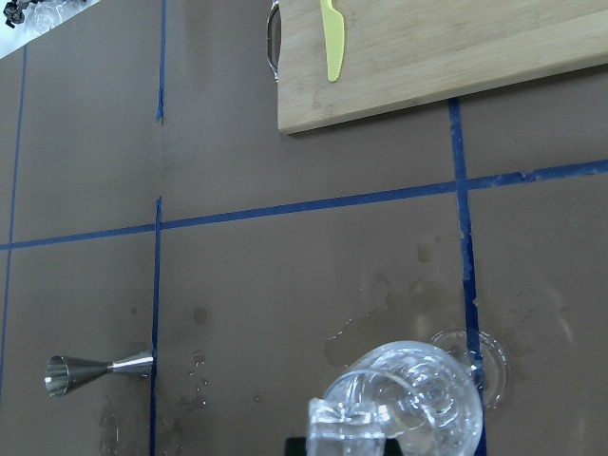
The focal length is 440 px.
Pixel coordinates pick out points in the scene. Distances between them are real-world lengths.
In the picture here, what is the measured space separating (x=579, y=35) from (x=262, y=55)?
0.333 meters

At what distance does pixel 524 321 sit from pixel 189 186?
415 mm

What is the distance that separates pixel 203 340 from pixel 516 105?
41.7 centimetres

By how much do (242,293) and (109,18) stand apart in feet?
1.736

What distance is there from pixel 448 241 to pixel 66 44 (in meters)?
0.753

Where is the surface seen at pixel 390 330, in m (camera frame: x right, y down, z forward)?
(0.080, 0.097, 0.411)

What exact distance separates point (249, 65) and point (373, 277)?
0.308m

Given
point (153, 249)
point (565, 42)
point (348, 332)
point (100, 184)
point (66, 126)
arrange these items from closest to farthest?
point (565, 42) < point (348, 332) < point (153, 249) < point (100, 184) < point (66, 126)

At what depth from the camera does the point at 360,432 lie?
14.3 cm

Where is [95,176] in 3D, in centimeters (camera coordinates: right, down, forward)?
(-32.8, -7.9, 68.7)

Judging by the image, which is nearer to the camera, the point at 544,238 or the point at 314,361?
the point at 544,238

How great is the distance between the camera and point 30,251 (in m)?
0.763

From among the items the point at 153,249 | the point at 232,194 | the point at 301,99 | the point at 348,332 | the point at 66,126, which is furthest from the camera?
the point at 66,126

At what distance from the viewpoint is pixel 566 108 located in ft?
1.168

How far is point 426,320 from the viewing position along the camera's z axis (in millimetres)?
395

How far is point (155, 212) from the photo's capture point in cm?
60.4

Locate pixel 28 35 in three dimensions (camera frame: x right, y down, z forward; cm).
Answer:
(-64.8, -44.9, 102.6)

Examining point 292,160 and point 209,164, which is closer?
point 292,160

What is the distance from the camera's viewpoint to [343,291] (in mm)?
440

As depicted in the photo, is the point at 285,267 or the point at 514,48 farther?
the point at 285,267

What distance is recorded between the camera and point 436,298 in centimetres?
39.2

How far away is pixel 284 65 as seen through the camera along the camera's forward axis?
1.616 feet

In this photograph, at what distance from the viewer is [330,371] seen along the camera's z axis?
0.438 meters
